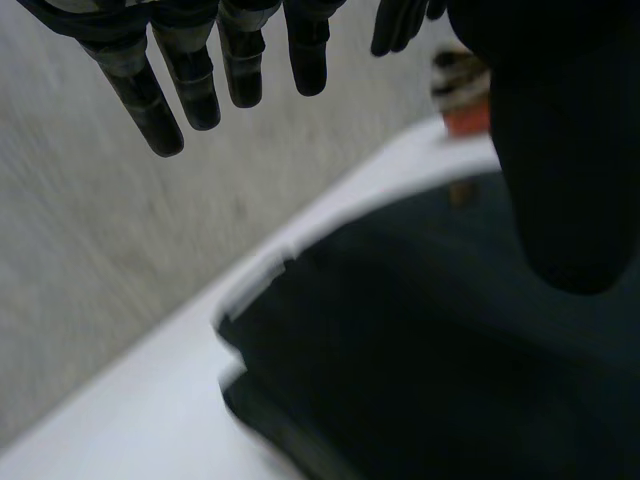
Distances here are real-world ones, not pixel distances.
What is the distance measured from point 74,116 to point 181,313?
0.309m

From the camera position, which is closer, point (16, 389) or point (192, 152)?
point (16, 389)

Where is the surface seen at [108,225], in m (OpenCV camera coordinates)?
(-0.298, -0.025, 0.548)

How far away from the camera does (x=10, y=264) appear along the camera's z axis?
1.597ft

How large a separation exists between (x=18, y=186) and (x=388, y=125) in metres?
0.661

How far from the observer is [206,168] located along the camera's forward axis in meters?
0.625

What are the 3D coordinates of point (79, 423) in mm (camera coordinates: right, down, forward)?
(-267, 199, 430)

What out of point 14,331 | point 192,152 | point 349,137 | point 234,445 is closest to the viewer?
point 234,445

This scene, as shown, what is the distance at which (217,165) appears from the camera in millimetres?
636

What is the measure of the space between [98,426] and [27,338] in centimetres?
19.2

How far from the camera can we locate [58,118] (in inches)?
20.29

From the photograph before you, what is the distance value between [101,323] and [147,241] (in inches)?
5.09

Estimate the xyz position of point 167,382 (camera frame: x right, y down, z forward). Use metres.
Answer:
(-0.154, 0.140, 0.392)

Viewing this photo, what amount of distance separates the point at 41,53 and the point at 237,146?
0.925 feet

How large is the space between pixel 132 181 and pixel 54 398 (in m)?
0.309

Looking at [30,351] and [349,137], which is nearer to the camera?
[30,351]

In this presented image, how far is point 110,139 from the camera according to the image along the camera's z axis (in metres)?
0.549

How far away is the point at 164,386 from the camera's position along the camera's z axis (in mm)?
390

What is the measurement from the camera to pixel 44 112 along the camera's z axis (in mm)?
507

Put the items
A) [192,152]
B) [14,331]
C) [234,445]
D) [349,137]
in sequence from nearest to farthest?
1. [234,445]
2. [14,331]
3. [192,152]
4. [349,137]

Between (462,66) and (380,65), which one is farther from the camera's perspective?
(380,65)

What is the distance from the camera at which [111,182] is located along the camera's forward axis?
0.550 metres

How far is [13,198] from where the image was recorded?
1.605 ft
